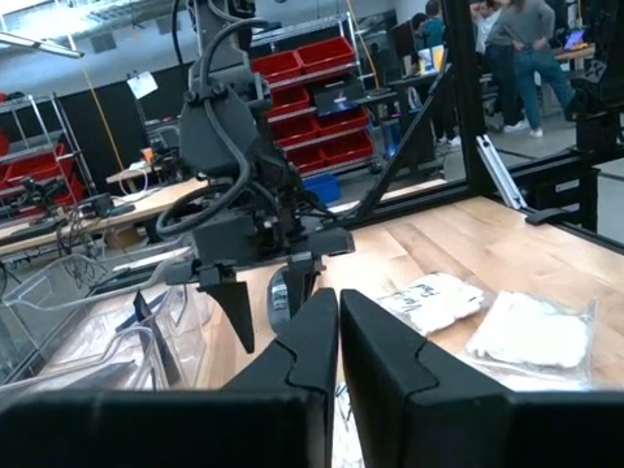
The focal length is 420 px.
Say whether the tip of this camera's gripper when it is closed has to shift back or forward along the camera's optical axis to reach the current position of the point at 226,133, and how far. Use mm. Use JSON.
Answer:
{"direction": "forward", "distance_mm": 211}

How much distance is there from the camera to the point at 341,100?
3415mm

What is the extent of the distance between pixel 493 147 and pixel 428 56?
10.588 ft

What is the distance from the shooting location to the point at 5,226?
2.415 m

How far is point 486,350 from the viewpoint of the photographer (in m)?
0.360

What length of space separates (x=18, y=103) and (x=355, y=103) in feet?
9.493

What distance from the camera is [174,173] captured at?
2.625 m

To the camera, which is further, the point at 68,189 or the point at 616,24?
the point at 68,189

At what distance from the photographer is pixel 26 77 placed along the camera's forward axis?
3983mm

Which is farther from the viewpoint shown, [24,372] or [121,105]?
[121,105]

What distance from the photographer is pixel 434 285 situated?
462 mm

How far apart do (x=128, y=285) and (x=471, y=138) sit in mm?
671

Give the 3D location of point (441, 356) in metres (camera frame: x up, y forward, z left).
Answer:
(-0.020, 0.069, -0.021)

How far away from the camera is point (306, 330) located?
0.079 m

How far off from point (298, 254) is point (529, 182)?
578mm

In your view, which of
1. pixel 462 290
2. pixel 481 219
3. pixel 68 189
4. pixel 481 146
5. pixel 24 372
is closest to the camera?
pixel 462 290

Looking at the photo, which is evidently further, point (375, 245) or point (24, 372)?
point (375, 245)

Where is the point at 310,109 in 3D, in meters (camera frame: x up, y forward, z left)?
(1.005, 3.415, 0.019)

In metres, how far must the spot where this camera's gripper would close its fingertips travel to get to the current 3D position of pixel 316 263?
0.275

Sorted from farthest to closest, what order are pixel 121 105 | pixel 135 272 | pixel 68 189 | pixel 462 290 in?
pixel 121 105, pixel 68 189, pixel 135 272, pixel 462 290

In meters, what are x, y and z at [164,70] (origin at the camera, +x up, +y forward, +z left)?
(1.619, 4.135, 1.466)

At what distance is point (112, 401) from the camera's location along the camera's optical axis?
3.4 cm

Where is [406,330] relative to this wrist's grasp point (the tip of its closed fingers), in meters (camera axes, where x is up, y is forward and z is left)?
(0.002, -0.030, -0.010)

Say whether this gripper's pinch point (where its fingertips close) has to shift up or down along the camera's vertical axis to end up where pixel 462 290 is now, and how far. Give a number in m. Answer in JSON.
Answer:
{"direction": "down", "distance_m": 0.039}

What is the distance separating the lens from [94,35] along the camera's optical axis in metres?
3.996

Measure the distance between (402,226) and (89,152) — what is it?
399.4cm

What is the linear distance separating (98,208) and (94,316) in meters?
1.566
